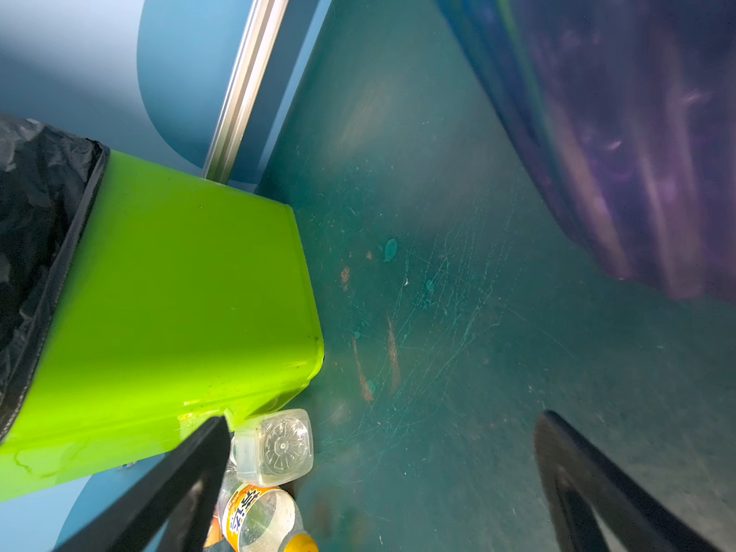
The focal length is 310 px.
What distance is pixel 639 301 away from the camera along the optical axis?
149mm

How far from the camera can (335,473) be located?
31.6 centimetres

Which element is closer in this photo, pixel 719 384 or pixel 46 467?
pixel 719 384

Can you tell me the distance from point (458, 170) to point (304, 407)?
291 mm

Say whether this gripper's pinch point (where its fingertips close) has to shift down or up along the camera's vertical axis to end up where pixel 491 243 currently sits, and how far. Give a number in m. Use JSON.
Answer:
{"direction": "up", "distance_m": 0.065}

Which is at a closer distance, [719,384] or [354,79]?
[719,384]

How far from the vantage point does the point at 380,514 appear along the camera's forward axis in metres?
0.269

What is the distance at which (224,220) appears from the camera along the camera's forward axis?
0.343 m

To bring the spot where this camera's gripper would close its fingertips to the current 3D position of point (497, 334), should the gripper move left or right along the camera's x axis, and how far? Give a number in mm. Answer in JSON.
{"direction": "right", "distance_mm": 83}

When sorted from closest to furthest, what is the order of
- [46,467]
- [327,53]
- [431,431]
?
[431,431] → [46,467] → [327,53]

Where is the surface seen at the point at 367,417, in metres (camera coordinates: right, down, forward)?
(0.000, 0.118, 0.288)

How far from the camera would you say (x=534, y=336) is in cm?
18.5

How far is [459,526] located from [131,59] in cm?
54.7

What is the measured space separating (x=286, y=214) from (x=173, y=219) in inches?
5.64

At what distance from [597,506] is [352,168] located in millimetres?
315

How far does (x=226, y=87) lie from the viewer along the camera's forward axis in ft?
1.372

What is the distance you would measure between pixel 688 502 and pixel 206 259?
0.353 meters

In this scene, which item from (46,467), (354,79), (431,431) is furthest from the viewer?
(354,79)

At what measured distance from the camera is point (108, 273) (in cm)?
24.4

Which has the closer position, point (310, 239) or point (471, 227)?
point (471, 227)

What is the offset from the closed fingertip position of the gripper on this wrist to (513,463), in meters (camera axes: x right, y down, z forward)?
(0.086, 0.060, 0.093)

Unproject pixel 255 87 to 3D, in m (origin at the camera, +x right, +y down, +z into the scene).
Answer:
(-0.144, -0.227, 0.385)

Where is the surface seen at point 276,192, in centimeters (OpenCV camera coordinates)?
(-14.1, -12.4, 47.6)

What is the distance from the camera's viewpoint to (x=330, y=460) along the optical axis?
0.322 metres

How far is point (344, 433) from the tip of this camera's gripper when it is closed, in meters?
0.235

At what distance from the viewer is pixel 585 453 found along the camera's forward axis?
0.076 meters

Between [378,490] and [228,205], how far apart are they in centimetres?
31.0
